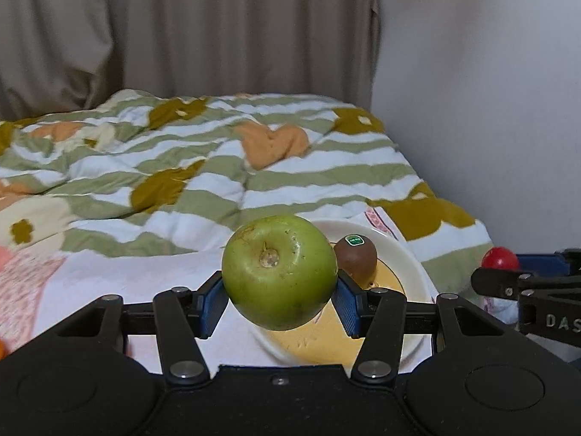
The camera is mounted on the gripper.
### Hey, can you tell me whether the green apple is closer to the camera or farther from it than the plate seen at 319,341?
closer

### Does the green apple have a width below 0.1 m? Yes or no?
Yes

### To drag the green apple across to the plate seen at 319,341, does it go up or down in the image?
down

